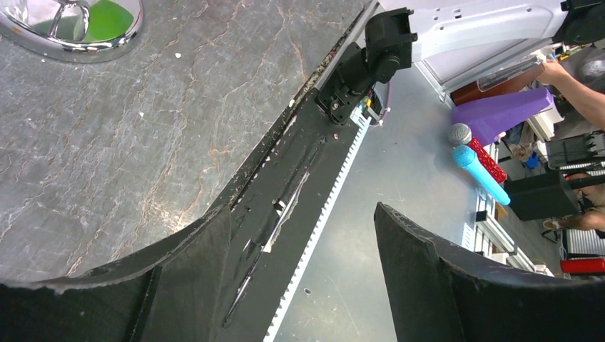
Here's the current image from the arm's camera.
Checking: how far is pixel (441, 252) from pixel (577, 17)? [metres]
I'd say 0.493 m.
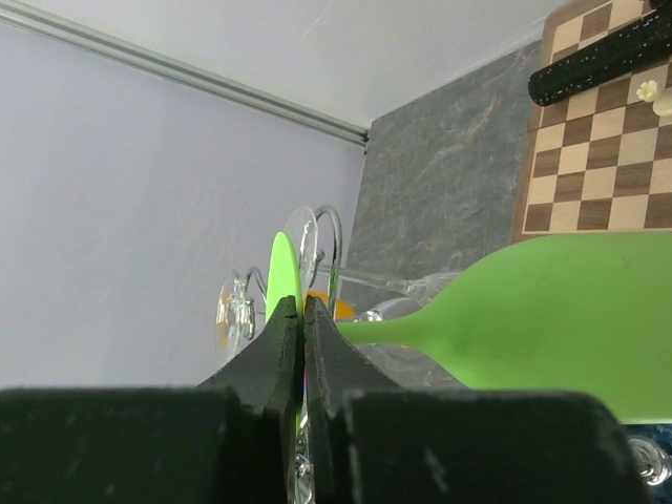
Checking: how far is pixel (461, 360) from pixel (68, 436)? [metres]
I'd say 0.159 m.
